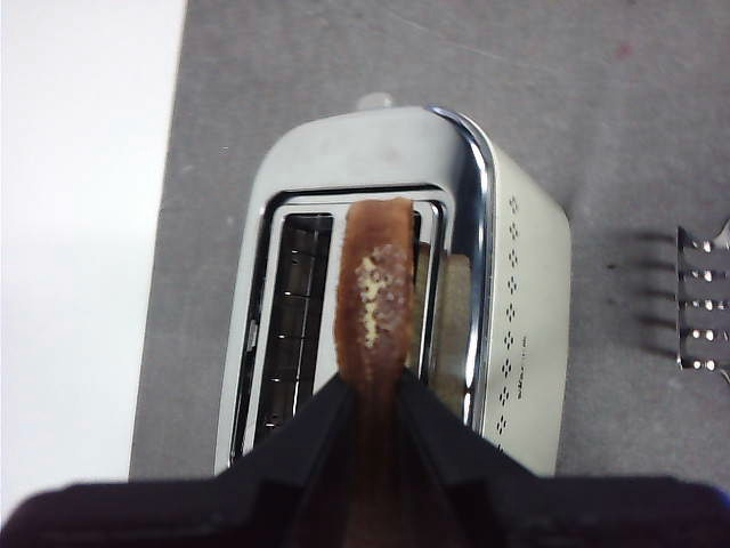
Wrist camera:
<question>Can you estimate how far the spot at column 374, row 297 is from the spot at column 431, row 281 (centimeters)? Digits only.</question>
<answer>13.2</answer>
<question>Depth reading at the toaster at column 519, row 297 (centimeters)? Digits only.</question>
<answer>26.5</answer>
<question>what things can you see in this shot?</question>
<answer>a cream and silver toaster, a brown bread-like slice, dark gripper fingers, a metal rack-like item and a grey surface with a white area beside it.</answer>
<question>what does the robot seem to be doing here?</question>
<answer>moving a bread-like slice at a toaster</answer>
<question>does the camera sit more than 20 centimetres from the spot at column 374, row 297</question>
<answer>no</answer>
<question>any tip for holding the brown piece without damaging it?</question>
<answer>grip it gently, don't squeeze</answer>
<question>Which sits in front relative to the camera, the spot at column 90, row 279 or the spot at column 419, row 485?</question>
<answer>spot at column 419, row 485</answer>
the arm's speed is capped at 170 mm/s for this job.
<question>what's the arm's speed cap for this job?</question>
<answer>the arm's speed is capped at 170 mm/s.</answer>
